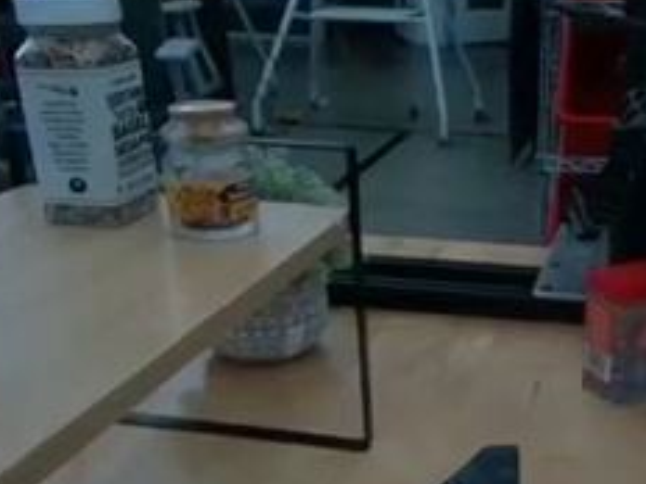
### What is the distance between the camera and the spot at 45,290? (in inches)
Approx. 15.7 inches

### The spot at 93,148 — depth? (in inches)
Approx. 18.4 inches

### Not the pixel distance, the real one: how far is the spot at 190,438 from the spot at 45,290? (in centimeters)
Approx. 19.9 centimeters

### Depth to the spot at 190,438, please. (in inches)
Approx. 22.4 inches

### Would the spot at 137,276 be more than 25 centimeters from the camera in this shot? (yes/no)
Yes

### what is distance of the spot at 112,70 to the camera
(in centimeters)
Approx. 46.7 centimeters

